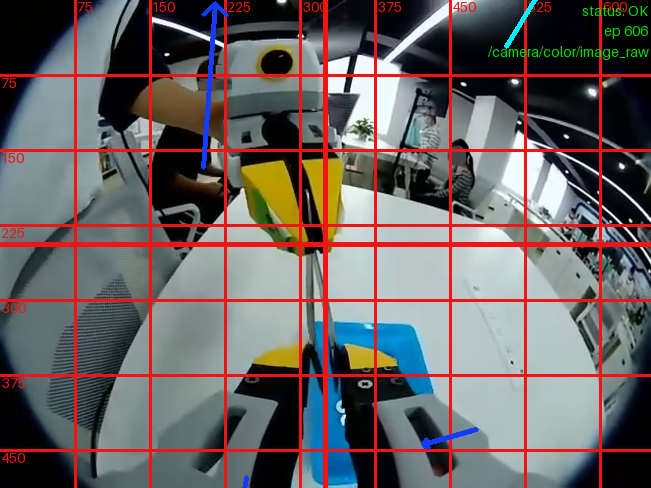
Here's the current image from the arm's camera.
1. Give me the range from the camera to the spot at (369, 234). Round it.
Roughly 50 cm from the viewpoint.
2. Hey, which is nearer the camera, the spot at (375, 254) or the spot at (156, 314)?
The spot at (156, 314), I think.
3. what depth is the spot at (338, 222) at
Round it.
The depth is 8 cm.
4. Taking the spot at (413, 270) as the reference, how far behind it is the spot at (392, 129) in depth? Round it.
It's 332 cm deeper.
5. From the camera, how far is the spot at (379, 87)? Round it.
Looks like 328 cm.
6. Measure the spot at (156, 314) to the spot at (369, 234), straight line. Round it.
Somewhere around 46 cm.
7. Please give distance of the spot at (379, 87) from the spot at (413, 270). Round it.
Roughly 439 cm in a straight line.
